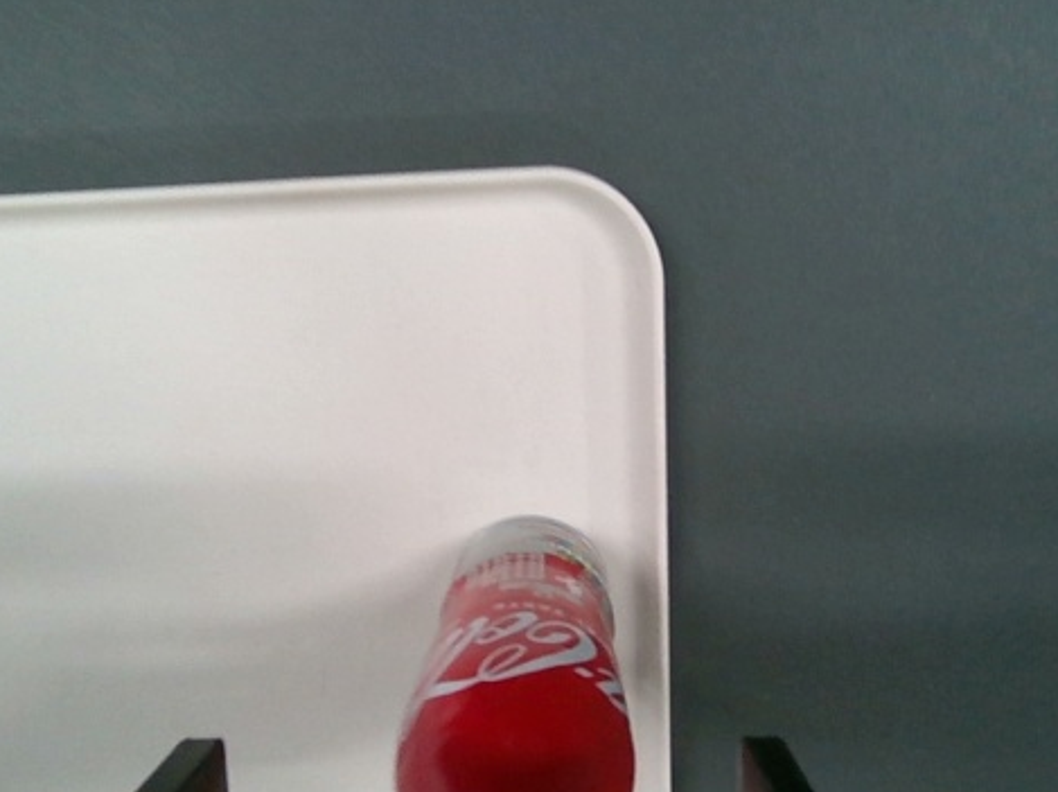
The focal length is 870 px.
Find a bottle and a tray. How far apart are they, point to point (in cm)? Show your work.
Bottle: pixel (515, 748), depth ≈ 15.6 cm
Tray: pixel (154, 454), depth ≈ 28.7 cm
Gap in the image plane ≈ 13.3 cm
Depth gap = 28.7 − 15.6 = 13.1 cm
Distance = √(gap in the image plane² + depth gap²) = √(13.3² + 13.1²) = 18.7 cm
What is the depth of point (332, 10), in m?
0.263
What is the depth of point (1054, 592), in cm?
29.8
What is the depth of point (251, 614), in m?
0.298
